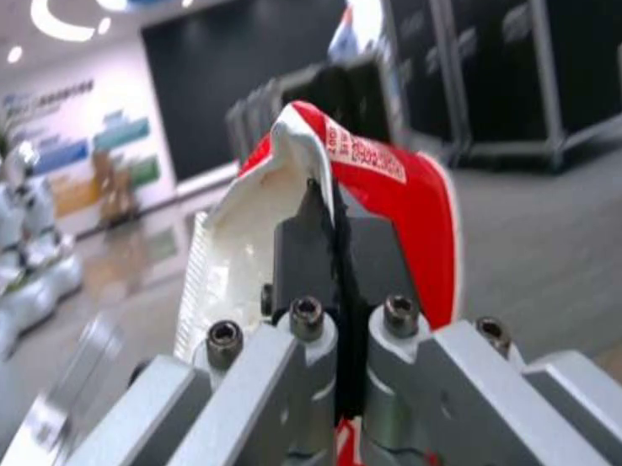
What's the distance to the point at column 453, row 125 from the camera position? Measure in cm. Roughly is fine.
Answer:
279 cm.
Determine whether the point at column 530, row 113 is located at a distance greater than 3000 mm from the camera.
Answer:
No.
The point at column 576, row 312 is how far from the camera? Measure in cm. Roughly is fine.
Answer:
120 cm.
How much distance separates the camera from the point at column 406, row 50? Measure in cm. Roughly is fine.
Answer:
303 cm.
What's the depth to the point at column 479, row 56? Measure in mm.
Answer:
2441 mm.
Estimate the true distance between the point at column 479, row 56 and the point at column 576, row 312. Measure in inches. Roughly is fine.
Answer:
62 in.
